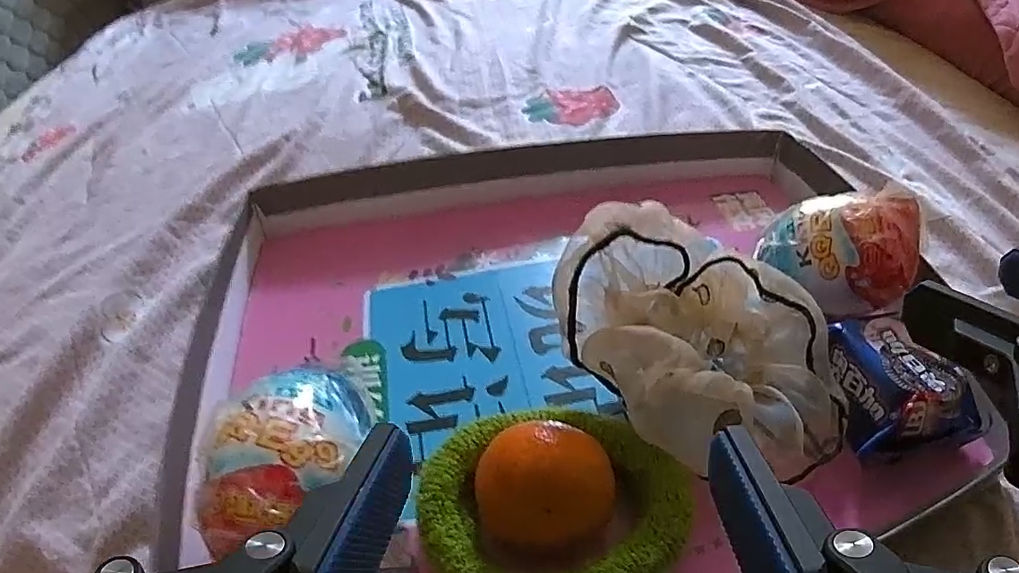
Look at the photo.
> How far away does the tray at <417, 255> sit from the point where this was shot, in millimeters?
The camera is 252 millimeters from the tray at <417, 255>.
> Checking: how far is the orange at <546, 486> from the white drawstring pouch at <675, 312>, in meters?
Roughly 0.068 meters in a straight line.
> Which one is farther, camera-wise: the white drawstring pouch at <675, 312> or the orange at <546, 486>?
Looks like the white drawstring pouch.
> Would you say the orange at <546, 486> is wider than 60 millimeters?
No.
